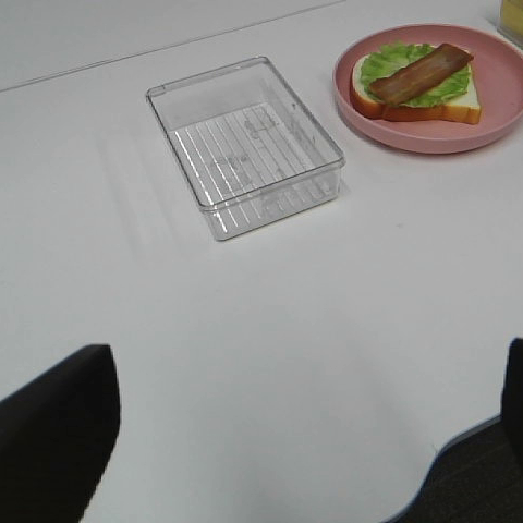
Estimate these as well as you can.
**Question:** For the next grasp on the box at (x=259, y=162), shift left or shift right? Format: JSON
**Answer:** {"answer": "left"}

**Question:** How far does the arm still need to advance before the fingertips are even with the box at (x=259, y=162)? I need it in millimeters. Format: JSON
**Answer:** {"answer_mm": 429}

